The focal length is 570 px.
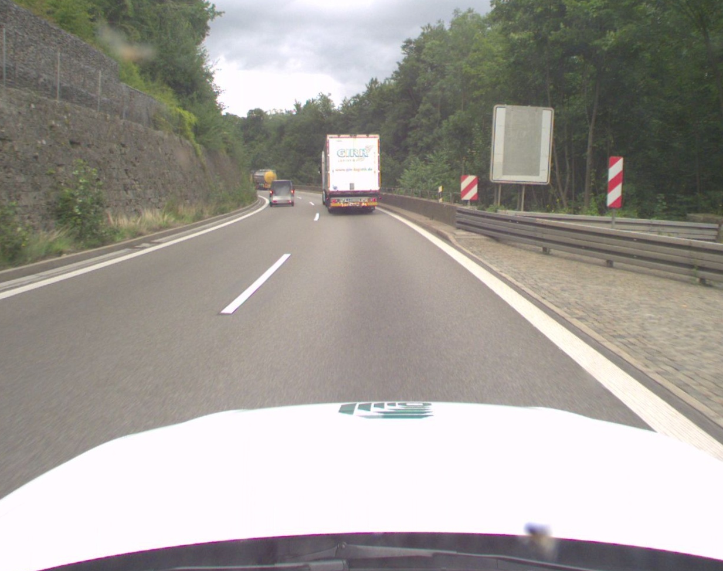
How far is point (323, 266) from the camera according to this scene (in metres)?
11.1

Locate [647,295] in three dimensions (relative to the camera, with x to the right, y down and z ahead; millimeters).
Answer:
(4198, 114, 8375)

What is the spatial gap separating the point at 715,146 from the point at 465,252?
1840 cm

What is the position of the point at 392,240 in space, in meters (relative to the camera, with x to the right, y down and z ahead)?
(0.85, -1.24, 15.50)

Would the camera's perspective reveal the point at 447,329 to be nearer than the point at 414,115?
Yes

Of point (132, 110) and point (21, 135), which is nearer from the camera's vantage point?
point (21, 135)

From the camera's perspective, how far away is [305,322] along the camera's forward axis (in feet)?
21.9

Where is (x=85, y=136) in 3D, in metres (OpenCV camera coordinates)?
(-7.94, -4.25, 16.12)

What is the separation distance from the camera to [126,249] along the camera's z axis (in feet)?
48.9

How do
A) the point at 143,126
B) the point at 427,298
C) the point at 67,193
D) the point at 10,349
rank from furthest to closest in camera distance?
the point at 143,126 > the point at 67,193 > the point at 427,298 > the point at 10,349

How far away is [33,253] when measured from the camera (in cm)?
1172

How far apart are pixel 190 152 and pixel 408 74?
41.6 m

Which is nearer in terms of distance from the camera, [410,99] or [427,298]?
[427,298]

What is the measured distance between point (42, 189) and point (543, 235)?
1171 centimetres

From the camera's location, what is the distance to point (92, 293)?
880 cm

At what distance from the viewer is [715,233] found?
15288 mm

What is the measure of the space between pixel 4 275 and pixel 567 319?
9072mm

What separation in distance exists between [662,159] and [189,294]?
83.5 ft

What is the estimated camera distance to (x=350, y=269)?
1059cm

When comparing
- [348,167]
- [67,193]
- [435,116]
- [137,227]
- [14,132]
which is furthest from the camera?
[435,116]

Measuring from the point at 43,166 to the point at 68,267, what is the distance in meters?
3.52

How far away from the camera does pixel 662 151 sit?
26288mm

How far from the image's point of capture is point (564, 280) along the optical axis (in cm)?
930
